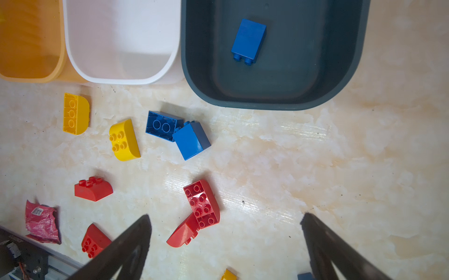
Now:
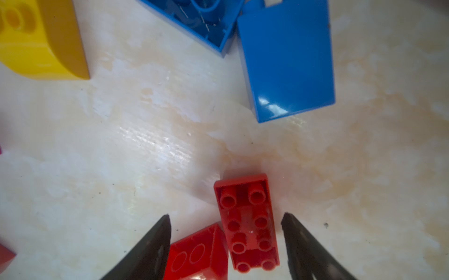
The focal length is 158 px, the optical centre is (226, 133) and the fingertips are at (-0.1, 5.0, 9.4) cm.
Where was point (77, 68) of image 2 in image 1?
[137, 154]
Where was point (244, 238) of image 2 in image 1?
[199, 209]
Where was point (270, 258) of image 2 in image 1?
[211, 217]
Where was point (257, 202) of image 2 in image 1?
[197, 190]
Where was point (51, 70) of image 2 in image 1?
[129, 157]
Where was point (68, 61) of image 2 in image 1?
[134, 153]
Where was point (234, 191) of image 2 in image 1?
[189, 187]
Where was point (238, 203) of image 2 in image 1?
[191, 193]
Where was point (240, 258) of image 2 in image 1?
[199, 220]
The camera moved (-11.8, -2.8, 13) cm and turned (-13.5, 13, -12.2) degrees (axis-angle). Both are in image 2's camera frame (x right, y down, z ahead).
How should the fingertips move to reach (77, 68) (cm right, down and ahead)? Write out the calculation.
Same point in image 1: (137, 154)
Lens distortion: small, but non-square pixels can throw off triangulation
Depth by eye ≈ 8.8 cm
Right of the camera ≈ -8.4 cm
Down from the camera ≈ -3.5 cm
Offset = (right, down, depth) - fingertips = (-8.4, -3.5, 8.8) - (-0.1, 5.0, 9.4) = (-8.3, -8.5, -0.6) cm
Between the fingers? no
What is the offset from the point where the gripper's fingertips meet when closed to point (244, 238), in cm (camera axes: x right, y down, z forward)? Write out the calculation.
Same point in image 1: (199, 209)
Lens distortion: small
Without the rotation = (199, 209) rotated by (13.5, -13, 12.2) degrees = (152, 160)
Shift in x = 152 - 244 = -92 px
Pixels from centre = 152 - 226 = -74 px
Depth = (focal length × move right - pixels from centre × move ahead) / shift = (158 × (-11.8) - (-74) × 13) / (-92) = (-1864.4 - (-962)) / (-92) = -902.4 / (-92) = 9.8 cm
Right of the camera ≈ 1.1 cm
Down from the camera ≈ 6.1 cm
Offset = (right, down, depth) - fingertips = (1.1, 6.1, 9.8) - (-0.1, 5.0, 9.4) = (1.2, 1.1, 0.4) cm
Between the fingers? maybe
